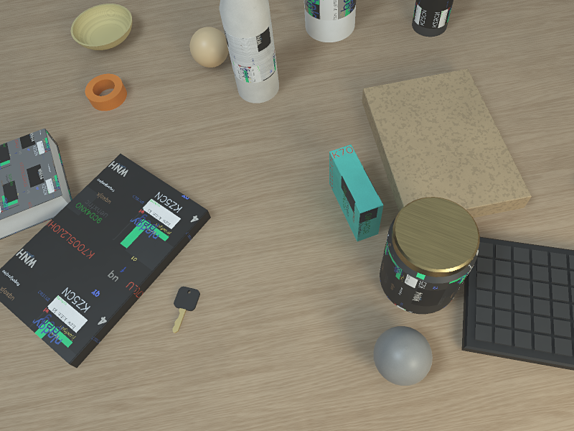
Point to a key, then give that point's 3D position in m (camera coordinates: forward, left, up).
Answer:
(185, 304), at (0.563, 0.114, -0.100)

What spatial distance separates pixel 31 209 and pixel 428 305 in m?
0.48

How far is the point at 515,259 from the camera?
544 millimetres

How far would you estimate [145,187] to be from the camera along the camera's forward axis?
626mm

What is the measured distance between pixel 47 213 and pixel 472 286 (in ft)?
1.68

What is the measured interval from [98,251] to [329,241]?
0.892ft

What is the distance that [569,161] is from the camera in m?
0.62

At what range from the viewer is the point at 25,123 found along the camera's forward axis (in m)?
0.72

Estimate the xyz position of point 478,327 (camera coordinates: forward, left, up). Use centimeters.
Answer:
(51.2, -19.6, -11.4)

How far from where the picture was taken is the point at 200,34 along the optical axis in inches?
27.60

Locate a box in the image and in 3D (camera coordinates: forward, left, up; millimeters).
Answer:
(354, 192), at (540, -73, 24)

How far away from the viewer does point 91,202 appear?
62.2 centimetres

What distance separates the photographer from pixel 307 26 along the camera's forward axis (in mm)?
754

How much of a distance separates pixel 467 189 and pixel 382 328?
0.621 ft

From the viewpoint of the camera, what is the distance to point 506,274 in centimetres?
53.7

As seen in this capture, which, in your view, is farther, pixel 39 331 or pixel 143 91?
pixel 143 91

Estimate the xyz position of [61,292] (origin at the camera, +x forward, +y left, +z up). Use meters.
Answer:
(0.566, 0.255, -0.086)

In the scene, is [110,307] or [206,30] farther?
[206,30]

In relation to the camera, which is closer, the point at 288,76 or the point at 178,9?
the point at 288,76

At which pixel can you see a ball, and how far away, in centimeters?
(209, 47), 70.0 centimeters
